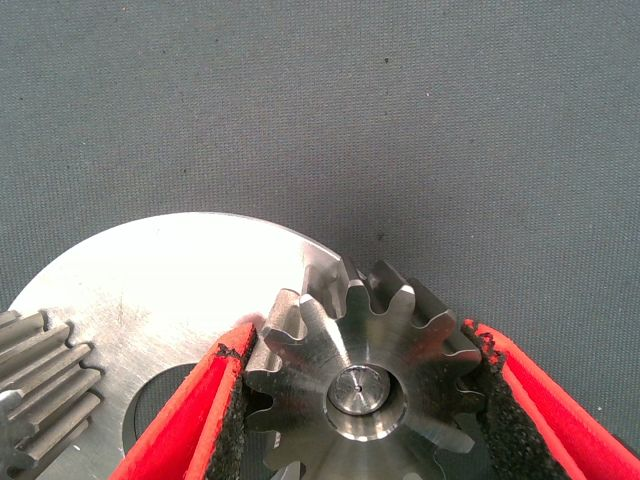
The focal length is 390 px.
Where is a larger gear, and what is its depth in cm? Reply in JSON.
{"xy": [361, 359], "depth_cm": 7.5}
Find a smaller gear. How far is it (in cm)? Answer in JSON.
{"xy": [47, 402], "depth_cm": 9.2}
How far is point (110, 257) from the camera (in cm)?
10.5
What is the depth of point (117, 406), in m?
0.112
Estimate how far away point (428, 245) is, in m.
0.113
